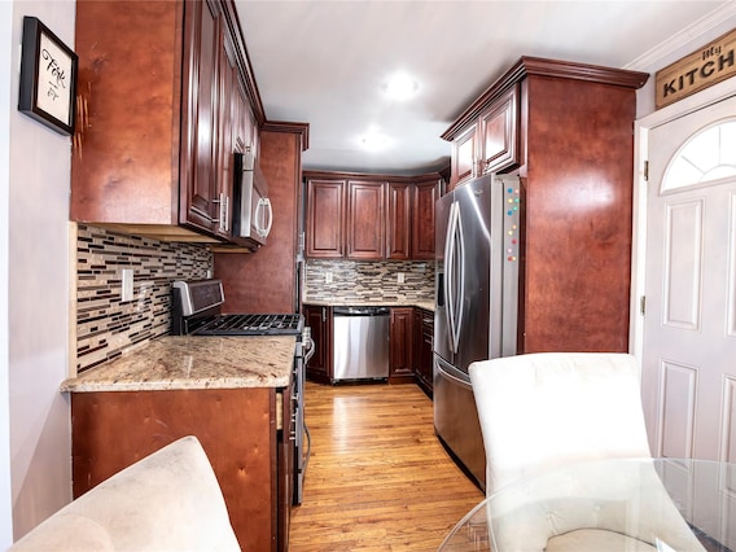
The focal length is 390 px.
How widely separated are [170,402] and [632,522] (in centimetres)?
142

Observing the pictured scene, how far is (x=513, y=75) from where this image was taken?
208cm

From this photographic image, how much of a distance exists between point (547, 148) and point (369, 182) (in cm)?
252

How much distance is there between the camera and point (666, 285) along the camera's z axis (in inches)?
77.1

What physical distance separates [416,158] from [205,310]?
2.56m

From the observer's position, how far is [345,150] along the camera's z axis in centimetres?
378

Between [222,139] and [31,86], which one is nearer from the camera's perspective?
[31,86]

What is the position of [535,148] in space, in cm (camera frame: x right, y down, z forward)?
(89, -67, 204)

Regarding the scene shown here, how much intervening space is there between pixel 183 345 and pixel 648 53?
2727 mm

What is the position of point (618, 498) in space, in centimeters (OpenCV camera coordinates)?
(73, 64, 111)

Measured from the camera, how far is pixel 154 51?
1.23 meters

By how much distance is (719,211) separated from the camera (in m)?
1.70

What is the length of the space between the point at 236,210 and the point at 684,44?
2316 millimetres

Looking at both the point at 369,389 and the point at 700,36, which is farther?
the point at 369,389

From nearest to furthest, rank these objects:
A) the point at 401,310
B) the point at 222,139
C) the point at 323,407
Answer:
the point at 222,139 < the point at 323,407 < the point at 401,310

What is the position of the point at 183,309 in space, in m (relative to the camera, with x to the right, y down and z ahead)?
(-0.98, 0.18, 2.13)

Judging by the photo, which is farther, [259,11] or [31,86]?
[259,11]

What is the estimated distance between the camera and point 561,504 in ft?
3.56

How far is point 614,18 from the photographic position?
172 centimetres

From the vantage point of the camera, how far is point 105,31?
48.4 inches

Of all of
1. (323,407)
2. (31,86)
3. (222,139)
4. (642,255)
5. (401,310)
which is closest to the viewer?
(31,86)

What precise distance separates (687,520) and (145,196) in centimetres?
187

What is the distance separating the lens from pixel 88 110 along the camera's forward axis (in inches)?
48.4
